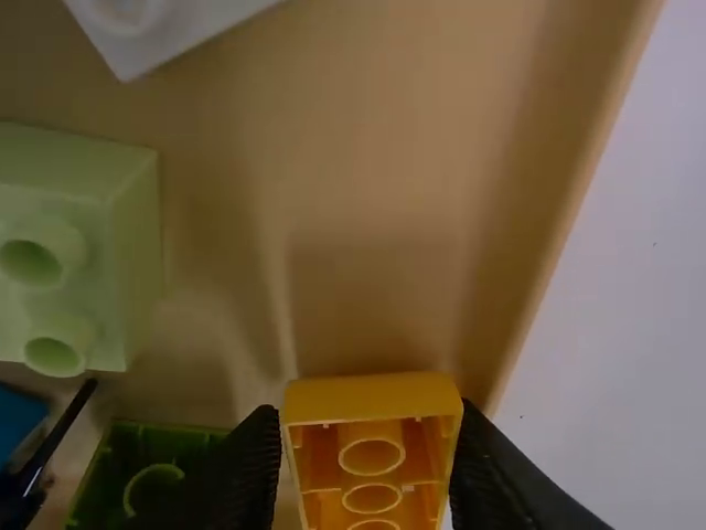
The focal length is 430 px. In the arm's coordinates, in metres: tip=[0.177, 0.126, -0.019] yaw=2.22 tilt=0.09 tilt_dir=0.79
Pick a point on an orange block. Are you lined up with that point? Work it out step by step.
Orange block: pixel (374, 401)
Going straight down, the gripper lands at: (364, 425)
Gap right in the image ≈ 0.002 m
Gap up in the image ≈ 0.020 m
Image right, in the arm's axes = (cos(yaw), sin(yaw)) = (cos(2.22), sin(2.22)) = (-0.605, 0.797)
Image up, in the arm's axes = (-sin(yaw), cos(yaw)) = (-0.797, -0.605)
Move = gap right × image right + gap up × image up = 0.002 × (-0.605, 0.797) + 0.020 × (-0.797, -0.605) = (-0.017, -0.011) m
Goal = tip + move = (0.177, 0.126) + (-0.017, -0.011) = (0.160, 0.115) m
Length of the move = √((-0.017)² + (-0.011)²) = 0.02025 m
Lined up (within 0.02 m)? 0.02025 ≥ 0.02, so no
